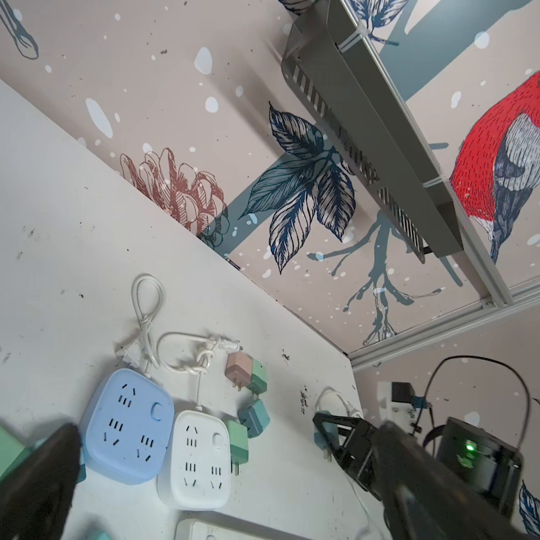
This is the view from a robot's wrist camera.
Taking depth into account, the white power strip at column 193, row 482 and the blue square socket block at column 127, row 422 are 11 cm apart.
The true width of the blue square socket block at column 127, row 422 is 10 cm.
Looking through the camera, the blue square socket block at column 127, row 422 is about 34 cm away.
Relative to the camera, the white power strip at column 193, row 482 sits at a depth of 36 cm.
